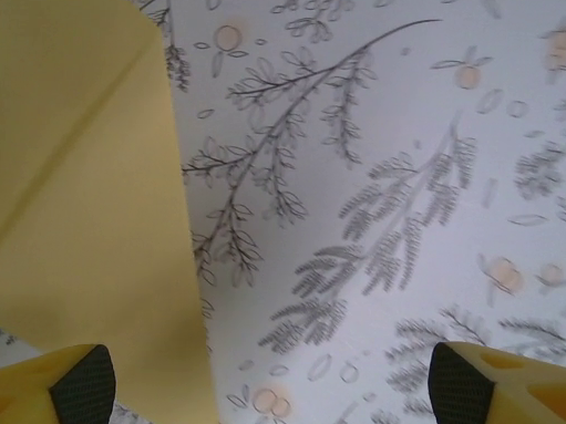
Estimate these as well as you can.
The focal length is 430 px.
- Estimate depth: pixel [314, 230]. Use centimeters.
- 16 cm
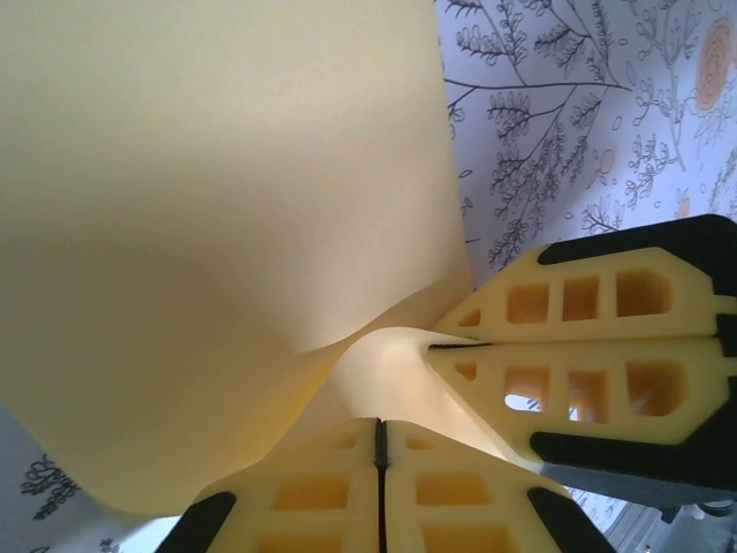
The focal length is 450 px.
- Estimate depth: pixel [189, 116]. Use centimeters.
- 7 cm
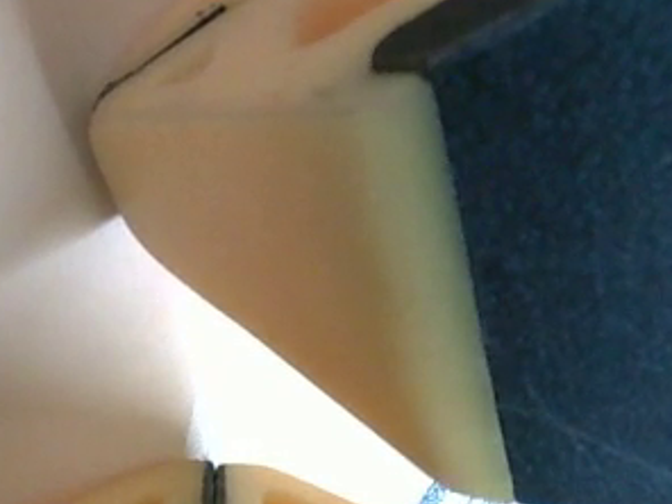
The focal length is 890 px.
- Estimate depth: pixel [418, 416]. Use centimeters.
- 6 cm
